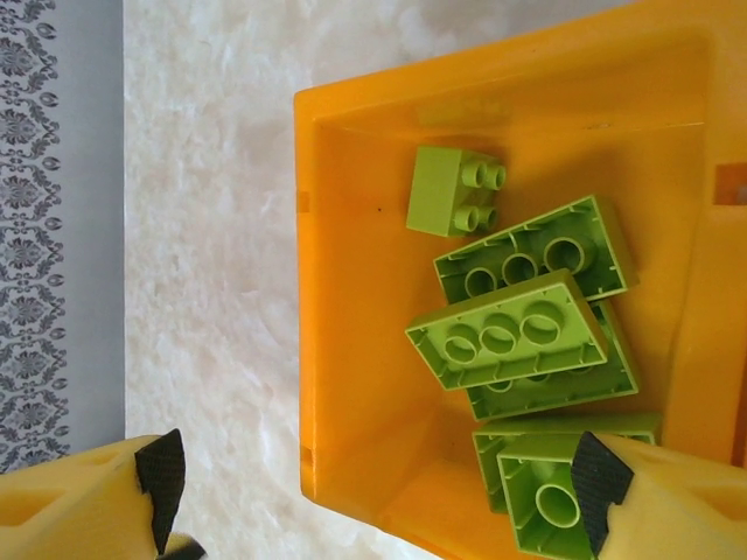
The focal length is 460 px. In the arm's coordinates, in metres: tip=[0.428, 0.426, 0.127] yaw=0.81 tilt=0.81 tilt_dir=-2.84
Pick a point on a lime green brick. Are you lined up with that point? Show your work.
Lime green brick: pixel (577, 238)
Spot straight below the gripper: (544, 371)
Offset right in the picture: about 0.008 m
Offset up in the picture: about 0.045 m
Picture right, in the arm's axes = (cos(yaw), sin(yaw)) = (cos(0.81), sin(0.81)) = (0.689, 0.724)
Picture up, in the arm's axes = (-sin(yaw), cos(yaw)) = (-0.724, 0.689)
Move = offset right * picture right + offset up * picture up = 0.008 * (0.689, 0.724) + 0.045 * (-0.724, 0.689) = (-0.027, 0.037) m
Target = tip + move = (0.428, 0.426) + (-0.027, 0.037) = (0.401, 0.463) m
Distance to move = sqrt((-0.027)^2 + 0.037^2) = 0.046 m
Lined up (within 0.02 m)? 0.046 >= 0.02, so no
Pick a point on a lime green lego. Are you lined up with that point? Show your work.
Lime green lego: pixel (458, 183)
Spot straight below the gripper: (544, 371)
Offset right in the picture: about -0.030 m
Offset up in the picture: about 0.065 m
Picture right, in the arm's axes = (cos(yaw), sin(yaw)) = (cos(0.81), sin(0.81)) = (0.689, 0.724)
Picture up, in the arm's axes = (-sin(yaw), cos(yaw)) = (-0.724, 0.689)
Move = offset right * picture right + offset up * picture up = -0.030 * (0.689, 0.724) + 0.065 * (-0.724, 0.689) = (-0.068, 0.023) m
Target = tip + move = (0.428, 0.426) + (-0.068, 0.023) = (0.360, 0.449) m
Distance to move = sqrt((-0.068)^2 + 0.023^2) = 0.072 m
Lined up (within 0.02 m)? 0.072 >= 0.02, so no
